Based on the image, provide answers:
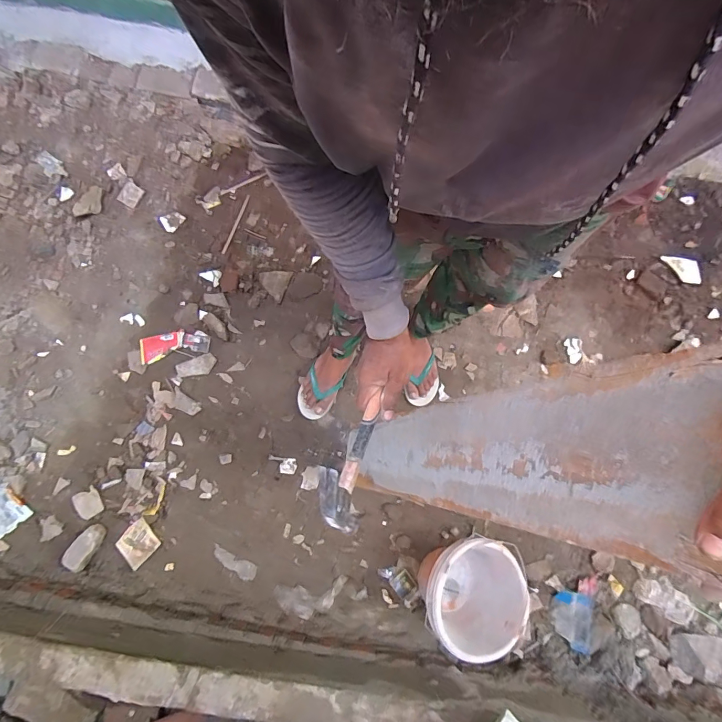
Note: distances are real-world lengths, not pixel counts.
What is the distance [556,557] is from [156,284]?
1524 millimetres

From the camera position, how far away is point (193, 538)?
3.765ft

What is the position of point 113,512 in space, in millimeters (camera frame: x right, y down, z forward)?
(-701, 430, 1145)

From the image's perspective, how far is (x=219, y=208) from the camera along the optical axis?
146.3 cm

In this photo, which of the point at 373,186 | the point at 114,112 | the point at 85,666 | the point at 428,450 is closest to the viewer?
the point at 373,186

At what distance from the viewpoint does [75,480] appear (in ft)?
3.831

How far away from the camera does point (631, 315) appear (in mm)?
1389

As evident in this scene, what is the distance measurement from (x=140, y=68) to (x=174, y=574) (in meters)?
1.828

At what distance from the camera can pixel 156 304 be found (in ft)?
4.413

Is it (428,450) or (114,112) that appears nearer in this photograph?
(428,450)

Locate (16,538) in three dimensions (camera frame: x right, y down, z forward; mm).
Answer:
(-951, 490, 1117)

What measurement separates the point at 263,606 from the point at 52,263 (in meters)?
1.296

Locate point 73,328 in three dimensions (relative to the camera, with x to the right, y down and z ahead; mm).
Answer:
(-926, -106, 1305)

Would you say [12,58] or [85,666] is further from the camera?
[12,58]

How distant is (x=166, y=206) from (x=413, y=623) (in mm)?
1557

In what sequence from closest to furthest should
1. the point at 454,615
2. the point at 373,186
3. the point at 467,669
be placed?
the point at 373,186, the point at 467,669, the point at 454,615

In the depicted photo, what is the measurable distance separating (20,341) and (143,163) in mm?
756

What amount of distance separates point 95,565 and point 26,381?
0.591m

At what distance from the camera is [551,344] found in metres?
1.336

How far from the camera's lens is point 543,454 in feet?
1.453

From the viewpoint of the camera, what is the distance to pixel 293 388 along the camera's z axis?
128.2 cm

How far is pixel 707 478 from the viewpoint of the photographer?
0.928 feet

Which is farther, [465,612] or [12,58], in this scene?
[12,58]
